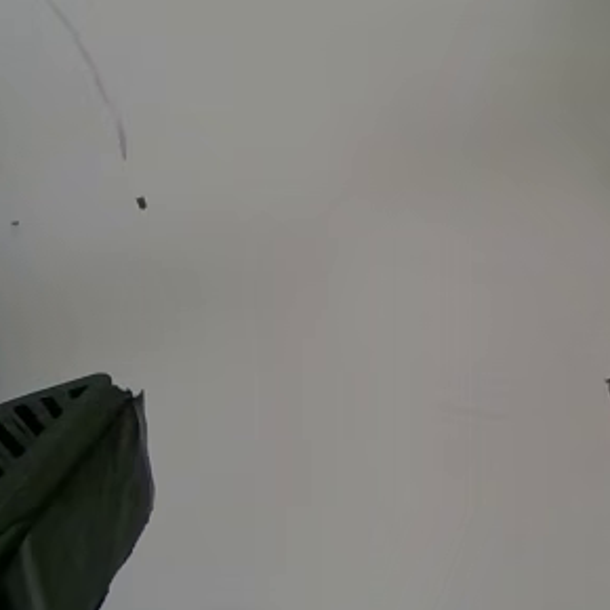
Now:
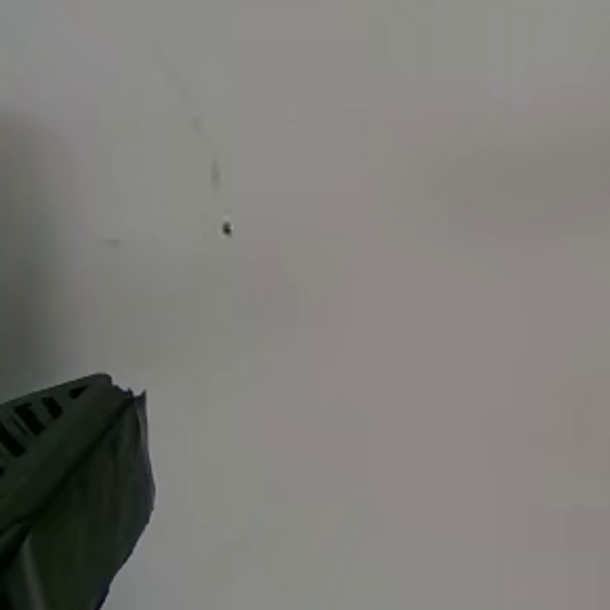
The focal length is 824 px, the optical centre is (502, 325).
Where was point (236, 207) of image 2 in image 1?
[149, 178]
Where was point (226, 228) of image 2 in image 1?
[140, 202]
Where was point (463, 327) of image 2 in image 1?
[401, 296]
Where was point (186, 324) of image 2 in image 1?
[102, 308]
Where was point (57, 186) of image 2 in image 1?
out of view
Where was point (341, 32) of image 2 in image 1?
out of view
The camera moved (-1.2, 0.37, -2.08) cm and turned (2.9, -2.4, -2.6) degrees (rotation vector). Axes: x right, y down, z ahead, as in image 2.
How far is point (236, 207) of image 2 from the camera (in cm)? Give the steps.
Match in image 1: (149, 178)
Lens distortion: small
Corrected for the turn = (149, 178) rotated by (-2.9, 2.4, 2.6) degrees = (198, 208)
Shift in x = 198 - 236 = -38 px
Pixels from centre = 198 - 502 = -304 px
Depth = (focal length × move right - pixels from centre × move ahead) / shift = (824 × (-1.2) - (-304) × (-2.08)) / (-38) = (-988.8 - 632.32) / (-38) = -1621.12 / (-38) = 42.7 cm
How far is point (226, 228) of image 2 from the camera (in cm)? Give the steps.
Match in image 1: (140, 202)
Lens distortion: small
Corrected for the turn = (140, 202) rotated by (-2.9, 2.4, 2.6) degrees = (188, 231)
Shift in x = 188 - 226 = -38 px
Pixels from centre = 188 - 502 = -314 px
Depth = (focal length × move right - pixels from centre × move ahead) / shift = (824 × (-1.2) - (-314) × (-2.08)) / (-38) = (-988.8 - 653.12) / (-38) = -1641.92 / (-38) = 43.2 cm
